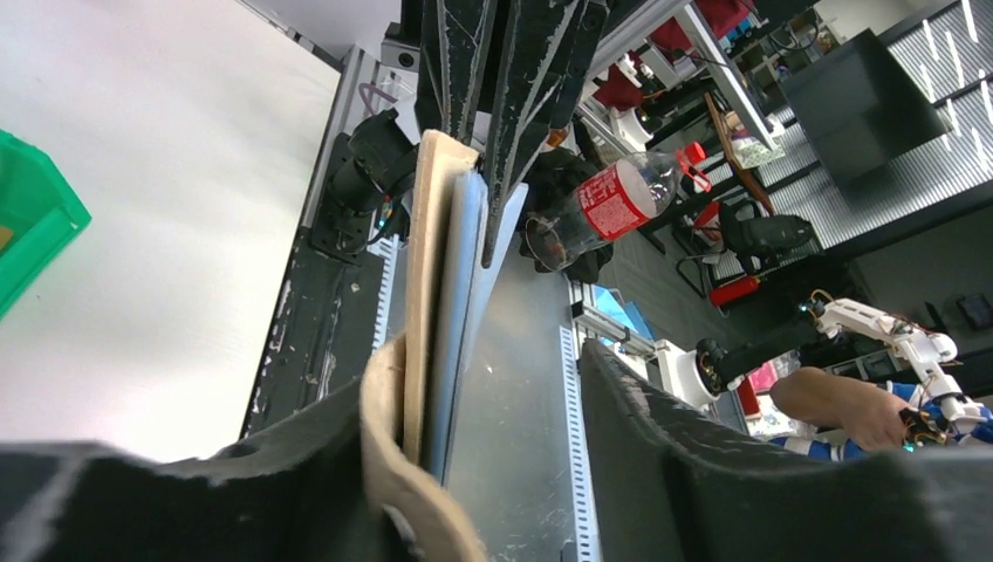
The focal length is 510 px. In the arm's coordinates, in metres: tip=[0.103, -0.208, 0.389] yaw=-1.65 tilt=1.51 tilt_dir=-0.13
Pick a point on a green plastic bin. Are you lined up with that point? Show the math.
Green plastic bin: pixel (42, 211)
Going straight down, the gripper lands at: (157, 522)
Gap right in the image ≈ -0.155 m
Gap up in the image ≈ 0.200 m
Image right, in the arm's axes = (cos(yaw), sin(yaw)) = (cos(-1.65), sin(-1.65)) = (-0.079, -0.997)
Image up, in the arm's axes = (-sin(yaw), cos(yaw)) = (0.997, -0.079)
Move = gap right × image right + gap up × image up = -0.155 × (-0.079, -0.997) + 0.200 × (0.997, -0.079) = (0.212, 0.139) m
Goal = tip + move = (0.103, -0.208) + (0.212, 0.139) = (0.315, -0.069) m
Distance to move = √(0.212² + 0.139²) = 0.254 m
Lined up (within 0.02 m)? 0.254 ≥ 0.02, so no
